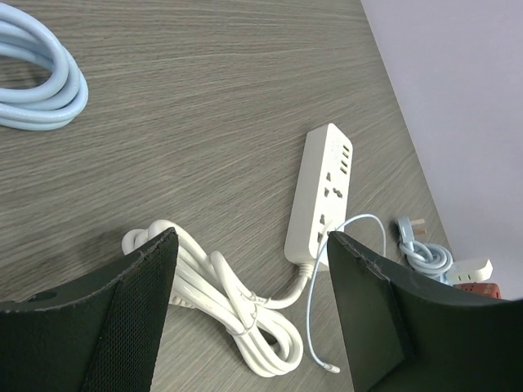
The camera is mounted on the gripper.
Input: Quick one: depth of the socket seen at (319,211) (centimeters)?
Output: 30.4
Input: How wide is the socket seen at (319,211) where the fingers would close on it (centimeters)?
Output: 5.7
